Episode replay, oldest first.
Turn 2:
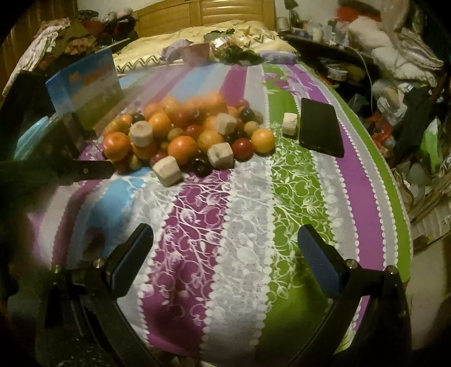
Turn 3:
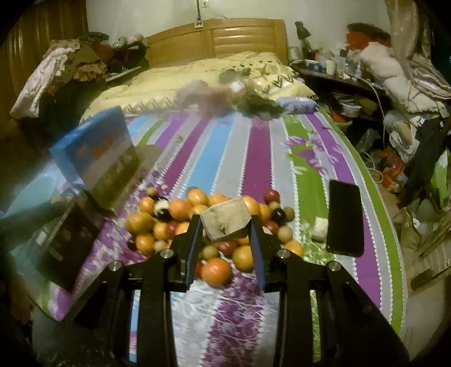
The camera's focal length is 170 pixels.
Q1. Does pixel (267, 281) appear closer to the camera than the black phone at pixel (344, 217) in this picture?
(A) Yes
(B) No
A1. A

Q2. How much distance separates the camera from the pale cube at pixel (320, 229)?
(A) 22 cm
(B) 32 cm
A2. A

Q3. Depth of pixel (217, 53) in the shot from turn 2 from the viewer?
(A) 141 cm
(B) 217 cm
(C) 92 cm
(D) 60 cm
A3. D

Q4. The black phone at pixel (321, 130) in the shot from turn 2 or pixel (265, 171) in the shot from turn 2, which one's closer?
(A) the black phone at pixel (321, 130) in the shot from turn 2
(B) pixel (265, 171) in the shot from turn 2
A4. B

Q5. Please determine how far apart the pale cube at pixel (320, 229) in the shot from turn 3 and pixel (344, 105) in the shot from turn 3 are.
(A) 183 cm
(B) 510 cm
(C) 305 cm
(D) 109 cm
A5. D

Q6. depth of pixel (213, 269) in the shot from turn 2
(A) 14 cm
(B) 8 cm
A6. A

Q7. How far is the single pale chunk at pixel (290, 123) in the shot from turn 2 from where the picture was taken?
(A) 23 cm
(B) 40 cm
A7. A

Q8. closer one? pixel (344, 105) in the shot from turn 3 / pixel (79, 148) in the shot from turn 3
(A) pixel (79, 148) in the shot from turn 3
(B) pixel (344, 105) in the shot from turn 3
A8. A

